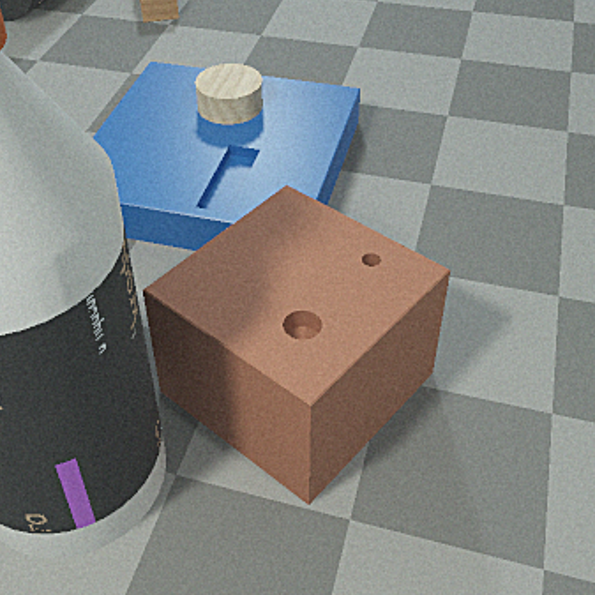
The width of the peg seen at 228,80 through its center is 3.2 centimeters.
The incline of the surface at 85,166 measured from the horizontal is 61 degrees.
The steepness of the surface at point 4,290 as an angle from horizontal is 90 degrees.
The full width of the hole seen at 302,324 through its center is 1.2 centimeters.
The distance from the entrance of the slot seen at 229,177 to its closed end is 0.6 centimeters.
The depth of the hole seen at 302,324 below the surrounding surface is 0.8 centimeters.
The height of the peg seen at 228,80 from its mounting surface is 1.4 centimeters.
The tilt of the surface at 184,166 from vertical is 90 degrees.
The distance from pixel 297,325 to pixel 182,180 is 12.2 centimeters.
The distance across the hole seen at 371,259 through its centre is 0.6 centimeters.
